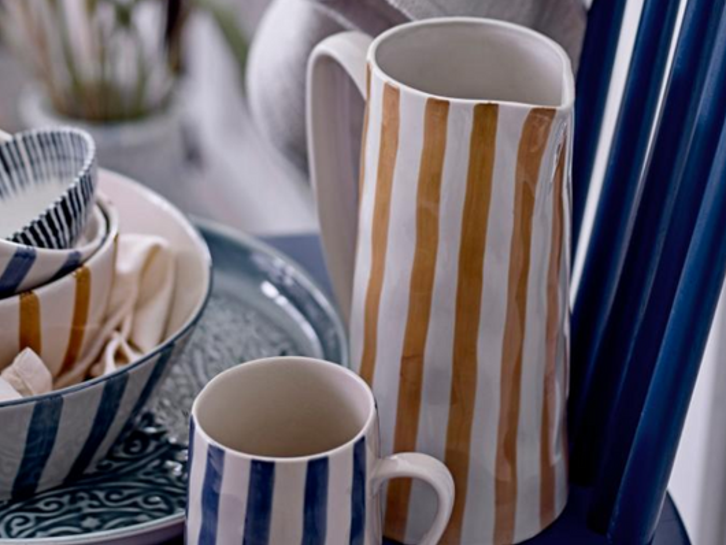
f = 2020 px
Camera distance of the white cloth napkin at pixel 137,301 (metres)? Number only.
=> 0.898
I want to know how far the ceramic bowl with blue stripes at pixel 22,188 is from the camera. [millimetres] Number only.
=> 906
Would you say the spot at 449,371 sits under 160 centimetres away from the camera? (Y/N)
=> Y
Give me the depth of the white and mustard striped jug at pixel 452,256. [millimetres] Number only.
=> 788
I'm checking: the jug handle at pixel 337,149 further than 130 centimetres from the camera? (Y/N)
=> N
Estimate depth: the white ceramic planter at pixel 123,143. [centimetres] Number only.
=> 190.2
